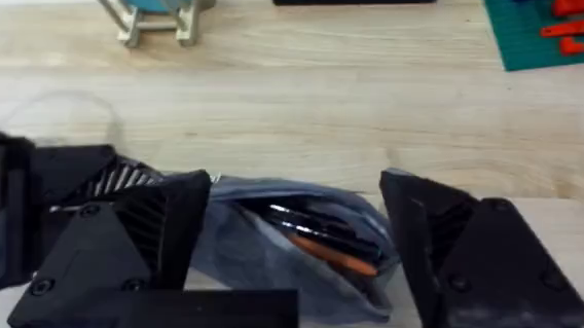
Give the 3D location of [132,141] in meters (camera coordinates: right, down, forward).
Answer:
(-0.168, -0.024, 0.396)

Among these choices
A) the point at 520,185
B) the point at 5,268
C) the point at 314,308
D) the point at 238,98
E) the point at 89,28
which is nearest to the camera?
the point at 5,268

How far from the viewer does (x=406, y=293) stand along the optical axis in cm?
32.6

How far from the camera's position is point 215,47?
1.384 ft

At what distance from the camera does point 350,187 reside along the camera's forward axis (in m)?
0.358

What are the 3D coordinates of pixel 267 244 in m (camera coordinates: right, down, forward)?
(-0.018, 0.060, 0.285)

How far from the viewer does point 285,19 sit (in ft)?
1.393

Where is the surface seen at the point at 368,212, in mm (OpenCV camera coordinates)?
(58, 37, 286)

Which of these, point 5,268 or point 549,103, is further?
point 549,103

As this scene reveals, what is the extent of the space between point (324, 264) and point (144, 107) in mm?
263

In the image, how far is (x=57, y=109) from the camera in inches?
16.42

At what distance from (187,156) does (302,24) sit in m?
0.195

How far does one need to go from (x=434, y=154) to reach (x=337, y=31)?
0.562 ft

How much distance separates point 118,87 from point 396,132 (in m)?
0.305

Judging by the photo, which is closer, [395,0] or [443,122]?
[443,122]

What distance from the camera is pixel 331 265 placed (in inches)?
12.07

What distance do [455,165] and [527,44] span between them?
0.154 m

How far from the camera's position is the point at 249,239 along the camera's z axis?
0.956 ft

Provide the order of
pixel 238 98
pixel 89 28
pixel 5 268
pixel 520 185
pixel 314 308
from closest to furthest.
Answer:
1. pixel 5 268
2. pixel 314 308
3. pixel 520 185
4. pixel 238 98
5. pixel 89 28

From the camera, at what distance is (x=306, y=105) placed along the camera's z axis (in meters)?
0.389

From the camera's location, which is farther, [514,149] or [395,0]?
[395,0]

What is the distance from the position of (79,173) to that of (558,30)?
456 millimetres

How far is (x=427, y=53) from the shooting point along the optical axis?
394 millimetres
